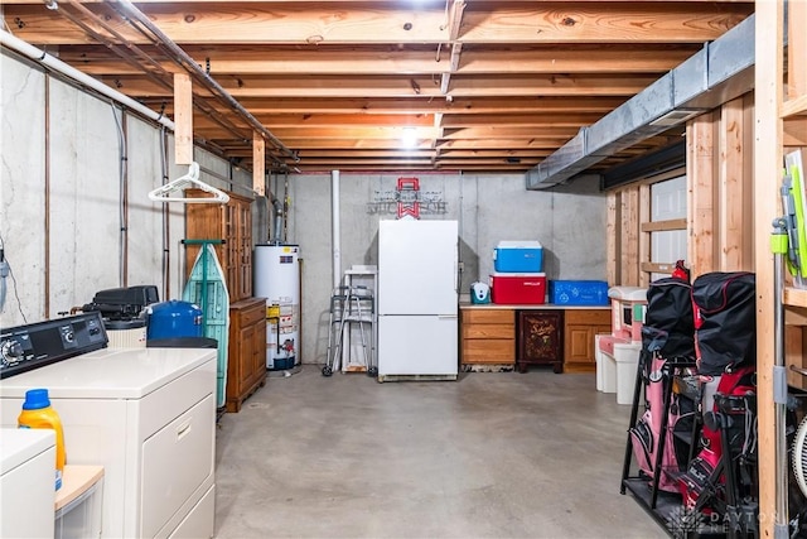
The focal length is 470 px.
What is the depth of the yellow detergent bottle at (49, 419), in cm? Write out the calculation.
Edges: (24, 396), (62, 482)
True size ≈ 29.6 cm
Size in pixels = √((62 - 24)² + (482 - 396)²) = 94 px
Depth = focal length × true size / size in pixels = 470 × 29.6 / 94 = 148.0 cm
